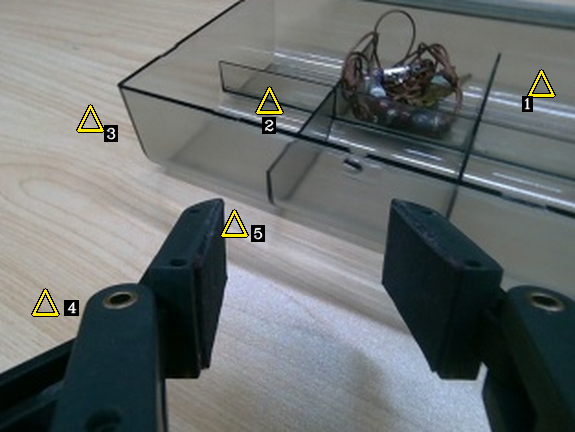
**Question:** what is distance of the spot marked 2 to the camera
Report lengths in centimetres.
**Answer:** 21.3 cm

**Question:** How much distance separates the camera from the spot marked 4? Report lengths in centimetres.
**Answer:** 13.6 cm

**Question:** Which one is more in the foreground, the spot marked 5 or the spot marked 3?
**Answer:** the spot marked 5

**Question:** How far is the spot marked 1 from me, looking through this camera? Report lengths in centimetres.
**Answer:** 21.9 cm

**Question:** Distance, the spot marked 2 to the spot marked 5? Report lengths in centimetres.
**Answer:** 8.5 cm

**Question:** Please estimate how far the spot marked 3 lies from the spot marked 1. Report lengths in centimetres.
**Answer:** 24.3 cm

